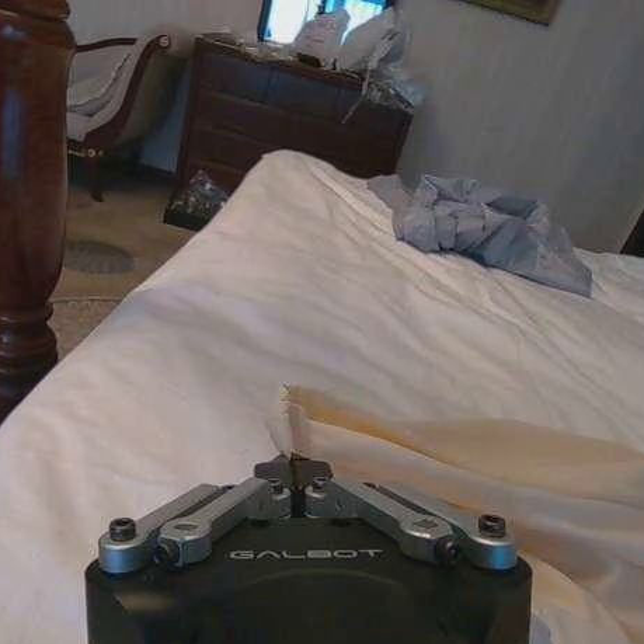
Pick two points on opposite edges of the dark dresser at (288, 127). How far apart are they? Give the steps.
Physical size ~ 114.1 cm
Edge pixels: (186, 112), (401, 144)
Size in the image = sqrt((401 - 186)**2 + (144 - 112)**2) = 217 px
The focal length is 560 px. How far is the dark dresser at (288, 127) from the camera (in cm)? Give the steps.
Depth = focal length * physical size / size in the image = 560 * 114.1 / 217 = 294.5 cm
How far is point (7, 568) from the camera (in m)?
0.247
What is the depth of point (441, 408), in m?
0.505
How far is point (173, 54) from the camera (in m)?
2.710
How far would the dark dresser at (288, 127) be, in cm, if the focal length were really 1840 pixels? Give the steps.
Depth = focal length * physical size / size in the image = 1840 * 114.1 / 217 = 967.5 cm
